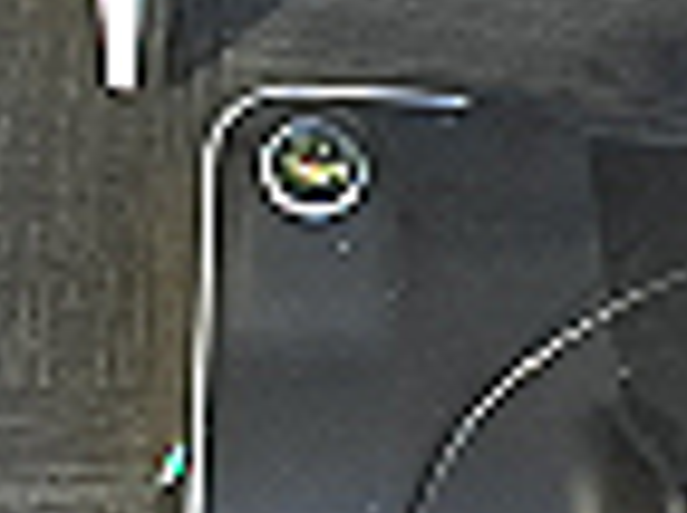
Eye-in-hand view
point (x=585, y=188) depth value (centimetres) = 50.8
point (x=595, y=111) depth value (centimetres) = 85.2
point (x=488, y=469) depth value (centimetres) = 43.2
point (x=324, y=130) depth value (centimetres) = 47.5
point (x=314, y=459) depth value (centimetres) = 41.9
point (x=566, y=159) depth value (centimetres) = 51.2
